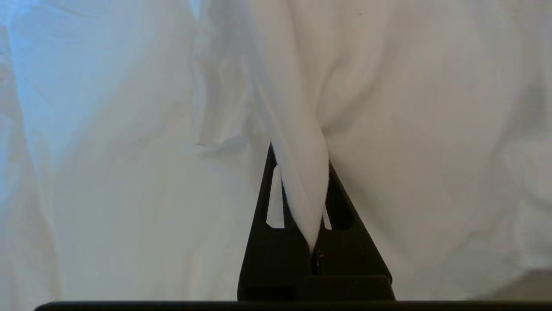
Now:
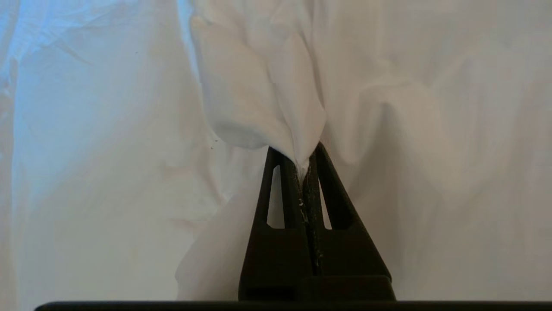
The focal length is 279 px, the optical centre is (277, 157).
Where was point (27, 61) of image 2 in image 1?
[18, 24]
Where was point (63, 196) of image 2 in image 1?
[83, 151]
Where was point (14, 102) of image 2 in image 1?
[13, 67]
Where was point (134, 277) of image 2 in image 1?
[167, 213]
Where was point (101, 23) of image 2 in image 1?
out of view
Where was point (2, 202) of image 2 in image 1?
[23, 166]
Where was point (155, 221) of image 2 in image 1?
[179, 159]
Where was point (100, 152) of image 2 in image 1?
[113, 103]
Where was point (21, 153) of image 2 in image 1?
[31, 117]
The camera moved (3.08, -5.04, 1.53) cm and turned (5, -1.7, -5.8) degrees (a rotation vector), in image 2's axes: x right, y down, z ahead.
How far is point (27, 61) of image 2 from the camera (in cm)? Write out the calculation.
Same point in image 1: (18, 24)
Lens distortion: small
Corrected for the turn = (18, 24) rotated by (-5, 1.7, 5.8) degrees = (55, 33)
Shift in x = 55 - 27 = 28 px
Pixels from centre = 55 - 277 = -222 px
Depth = (focal length × move right - pixels from centre × move ahead) / shift = (279 × 3.08 - (-222) × 1.53) / 28 = (859.32 - (-339.66)) / 28 = 1198.98 / 28 = 42.8 cm
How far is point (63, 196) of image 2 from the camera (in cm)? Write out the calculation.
Same point in image 1: (83, 151)
Lens distortion: small
Corrected for the turn = (83, 151) rotated by (-5, 1.7, 5.8) degrees = (96, 156)
Shift in y = 156 - 196 = -40 px
Pixels from centre = 156 - 157 = -1 px
Depth = (focal length × move down - pixels from centre × move ahead) / shift = (279 × (-5.04) - (-1) × 1.53) / (-40) = (-1406.16 - (-1.53)) / (-40) = -1404.63 / (-40) = 35.1 cm
